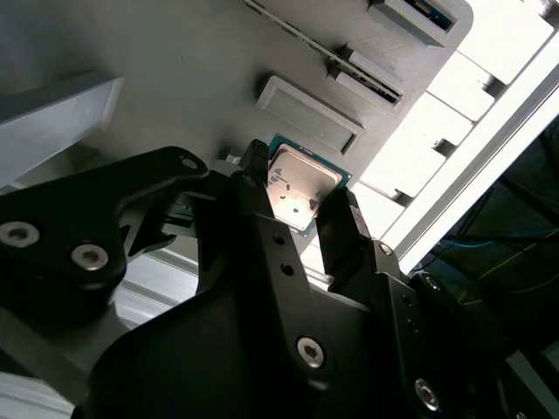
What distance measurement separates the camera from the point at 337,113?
0.18 meters

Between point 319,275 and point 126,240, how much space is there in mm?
182

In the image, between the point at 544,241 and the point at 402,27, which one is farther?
the point at 544,241

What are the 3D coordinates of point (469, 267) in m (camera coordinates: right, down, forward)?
(0.710, 0.223, 1.275)

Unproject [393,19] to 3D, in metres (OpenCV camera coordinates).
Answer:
(0.055, -0.089, 0.163)

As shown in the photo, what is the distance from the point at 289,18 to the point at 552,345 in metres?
1.31

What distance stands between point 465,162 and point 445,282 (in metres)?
1.24

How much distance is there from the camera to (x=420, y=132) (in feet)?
0.66

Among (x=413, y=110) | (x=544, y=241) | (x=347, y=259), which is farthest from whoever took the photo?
(x=544, y=241)

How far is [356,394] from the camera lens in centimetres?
6.7

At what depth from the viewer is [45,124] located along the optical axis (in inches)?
5.17

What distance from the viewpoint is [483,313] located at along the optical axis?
1.39 m

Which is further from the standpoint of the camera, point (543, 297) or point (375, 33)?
point (543, 297)

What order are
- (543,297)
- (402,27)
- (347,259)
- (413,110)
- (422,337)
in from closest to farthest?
(422,337), (347,259), (402,27), (413,110), (543,297)

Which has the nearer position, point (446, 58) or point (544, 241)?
point (446, 58)

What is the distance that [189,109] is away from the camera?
189 millimetres

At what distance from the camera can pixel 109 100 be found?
18.3 centimetres

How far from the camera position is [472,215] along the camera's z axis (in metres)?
1.16

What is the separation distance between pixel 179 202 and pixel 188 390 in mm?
59

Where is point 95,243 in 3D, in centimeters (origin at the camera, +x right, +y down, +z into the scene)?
(-3.6, 0.7, 6.7)

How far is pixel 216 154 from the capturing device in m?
0.20

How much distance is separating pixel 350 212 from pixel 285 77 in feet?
0.28

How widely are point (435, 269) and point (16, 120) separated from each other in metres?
1.35
